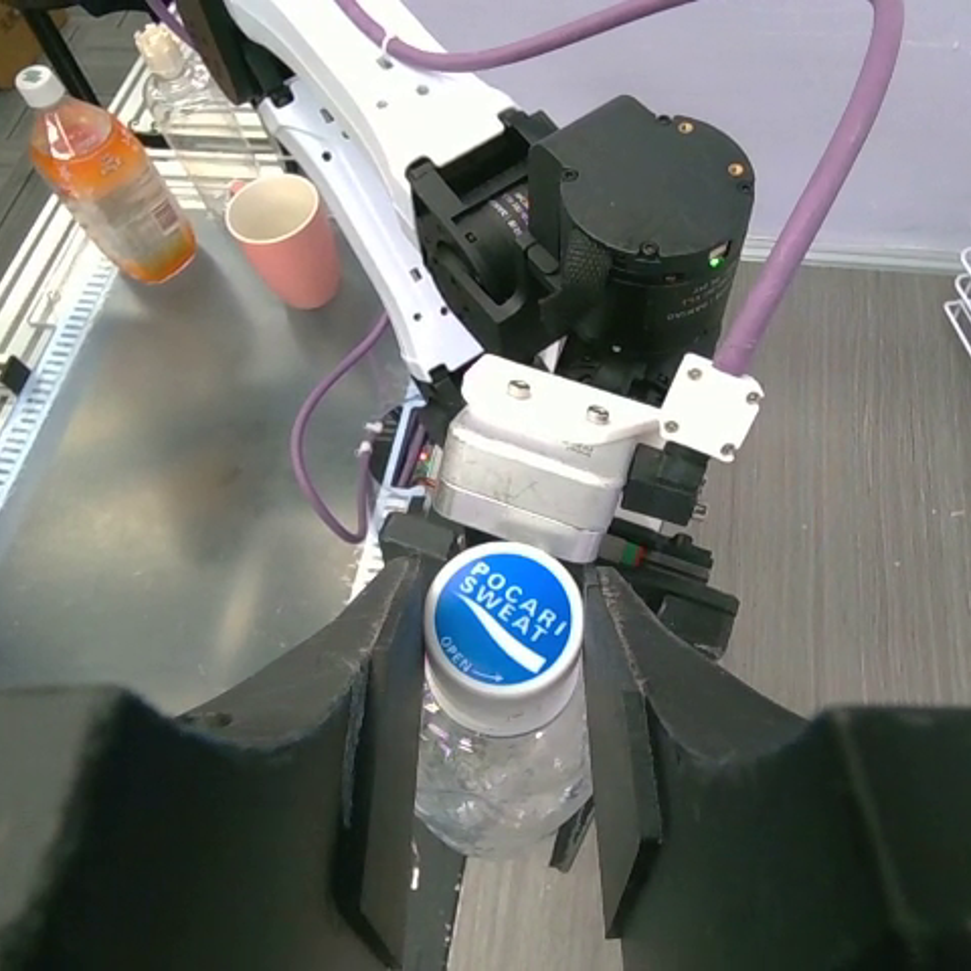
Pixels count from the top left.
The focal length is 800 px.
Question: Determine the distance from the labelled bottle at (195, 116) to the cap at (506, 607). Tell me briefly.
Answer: The distance is about 31in.

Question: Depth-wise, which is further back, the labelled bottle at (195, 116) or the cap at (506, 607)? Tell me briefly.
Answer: It would be the labelled bottle.

